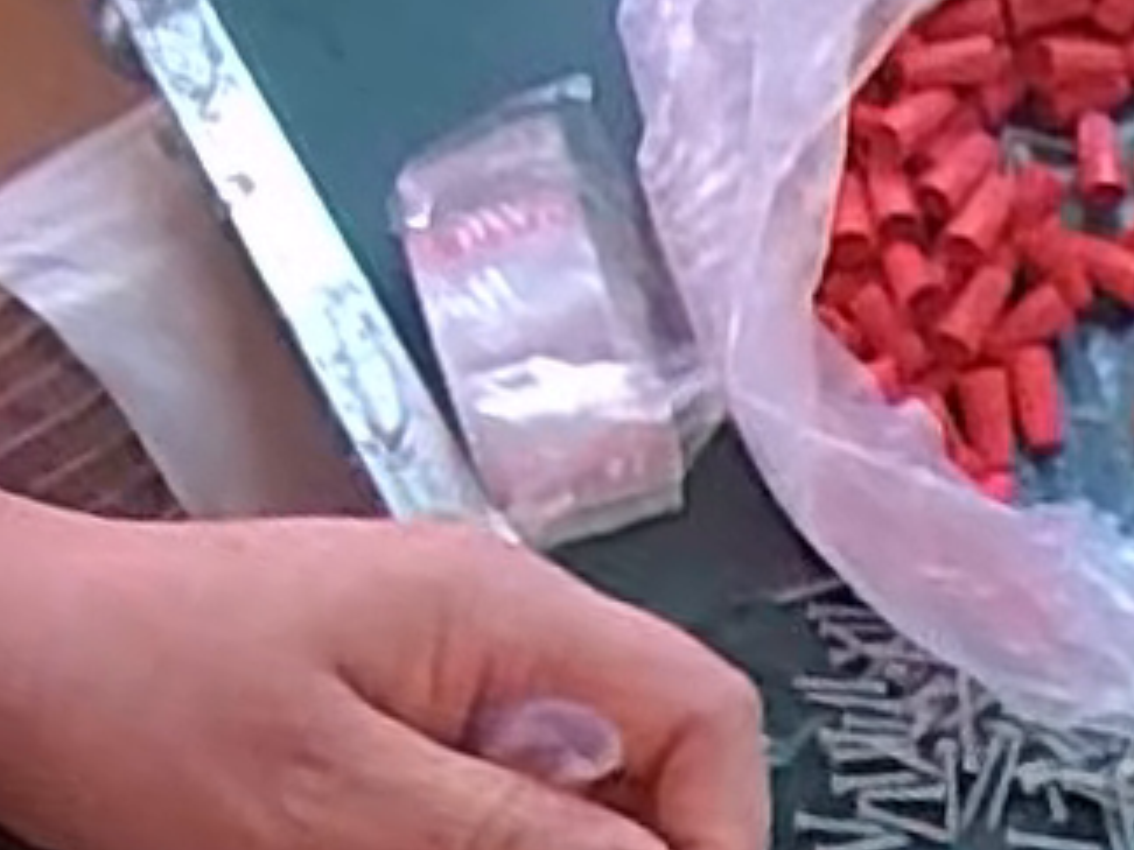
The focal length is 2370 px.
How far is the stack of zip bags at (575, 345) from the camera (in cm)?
54.2
